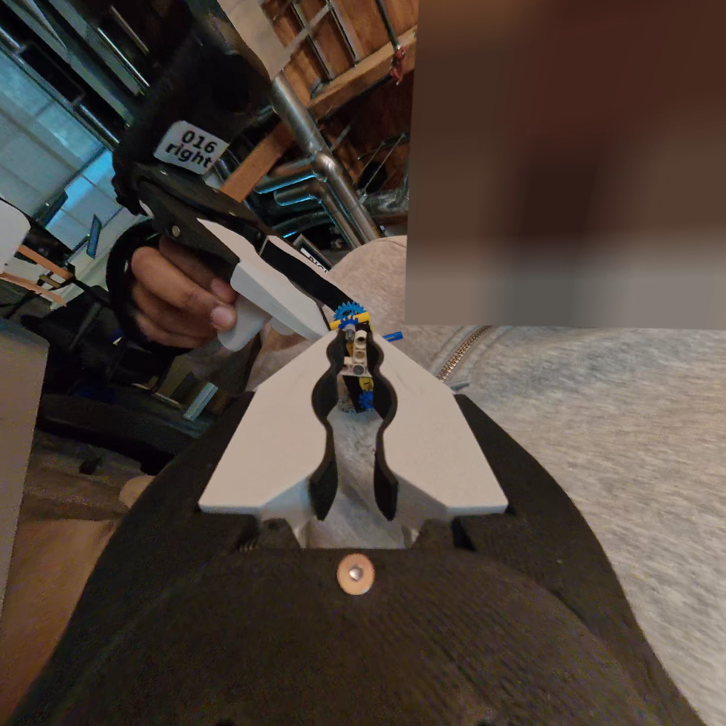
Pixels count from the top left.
(1) Range to the spot at pixel (x=350, y=535)? Answer in centimetres.
Solution: 17.2
(2) Say which is nearer to the lens: the spot at pixel (x=93, y=3) or the spot at pixel (x=437, y=392).
Solution: spot at pixel (x=437, y=392)
(3) What's the straight distance from the spot at pixel (x=237, y=438) over to the spot at pixel (x=93, y=3)? Answer in centimetres.
Solution: 501.5
(4) How far apart are the spot at pixel (x=116, y=129) and the spot at pixel (x=228, y=453) in real space, point to point? Answer in centimetres.
Solution: 638.8
(5) Does the camera see the spot at pixel (x=237, y=438) at a greater distance than the spot at pixel (x=116, y=129)? Yes or no?
Solution: no
(6) Which has the larger distance to the camera, the spot at pixel (x=199, y=302) or the spot at pixel (x=228, y=453)?
Solution: spot at pixel (x=199, y=302)
